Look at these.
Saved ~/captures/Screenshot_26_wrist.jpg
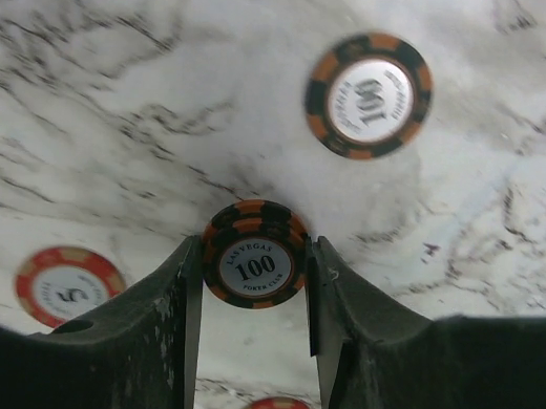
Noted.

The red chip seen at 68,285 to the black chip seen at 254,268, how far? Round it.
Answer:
7cm
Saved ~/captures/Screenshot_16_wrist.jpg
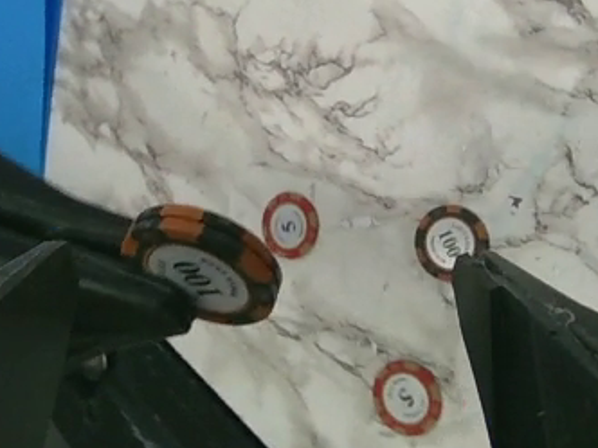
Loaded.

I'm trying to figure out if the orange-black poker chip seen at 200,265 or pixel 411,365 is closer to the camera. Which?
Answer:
the orange-black poker chip seen at 200,265
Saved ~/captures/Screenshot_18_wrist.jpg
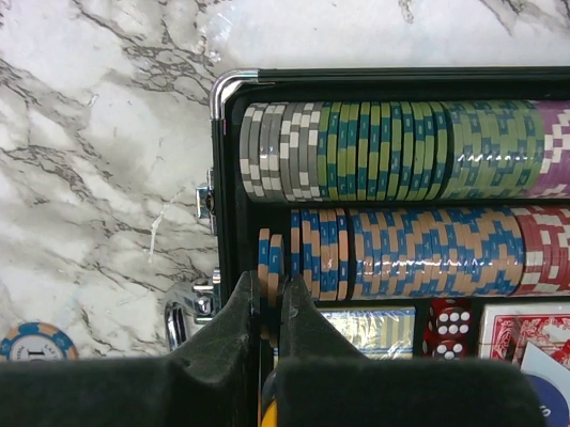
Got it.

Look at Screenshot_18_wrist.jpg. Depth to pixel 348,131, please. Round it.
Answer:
15cm
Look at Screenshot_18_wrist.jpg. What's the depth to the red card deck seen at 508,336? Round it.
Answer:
19cm
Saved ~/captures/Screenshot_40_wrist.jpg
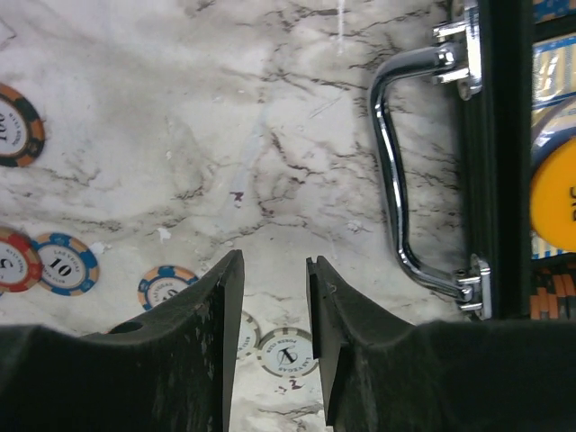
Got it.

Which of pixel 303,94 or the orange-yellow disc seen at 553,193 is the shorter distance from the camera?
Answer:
the orange-yellow disc seen at 553,193
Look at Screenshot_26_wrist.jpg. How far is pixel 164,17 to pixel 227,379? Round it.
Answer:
15cm
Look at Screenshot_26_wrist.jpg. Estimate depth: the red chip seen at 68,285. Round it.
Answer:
16cm
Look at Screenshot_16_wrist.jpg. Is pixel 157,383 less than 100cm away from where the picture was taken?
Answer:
yes
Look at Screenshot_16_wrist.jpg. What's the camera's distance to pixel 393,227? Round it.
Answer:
39cm
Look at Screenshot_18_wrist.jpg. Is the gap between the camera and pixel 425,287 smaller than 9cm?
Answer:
no
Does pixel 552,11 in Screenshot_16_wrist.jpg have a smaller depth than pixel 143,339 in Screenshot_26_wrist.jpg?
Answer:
no
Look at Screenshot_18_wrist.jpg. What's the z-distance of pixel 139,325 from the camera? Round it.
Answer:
22cm
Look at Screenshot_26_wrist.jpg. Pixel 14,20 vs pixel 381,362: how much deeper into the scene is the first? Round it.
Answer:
7cm
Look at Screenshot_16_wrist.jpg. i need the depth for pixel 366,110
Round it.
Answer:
40cm
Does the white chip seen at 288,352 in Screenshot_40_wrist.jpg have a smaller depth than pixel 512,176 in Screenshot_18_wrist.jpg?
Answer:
no
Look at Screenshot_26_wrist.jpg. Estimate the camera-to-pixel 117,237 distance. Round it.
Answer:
15cm
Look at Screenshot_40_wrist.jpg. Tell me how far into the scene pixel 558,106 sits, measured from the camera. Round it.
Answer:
13cm
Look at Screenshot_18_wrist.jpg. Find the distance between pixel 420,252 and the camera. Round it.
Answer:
16cm
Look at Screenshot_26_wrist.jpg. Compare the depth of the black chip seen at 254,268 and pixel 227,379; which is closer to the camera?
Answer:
the black chip seen at 254,268
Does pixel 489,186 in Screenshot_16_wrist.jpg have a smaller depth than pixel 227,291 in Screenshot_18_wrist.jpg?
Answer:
no
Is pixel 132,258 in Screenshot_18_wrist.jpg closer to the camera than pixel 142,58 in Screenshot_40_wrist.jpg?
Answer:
no
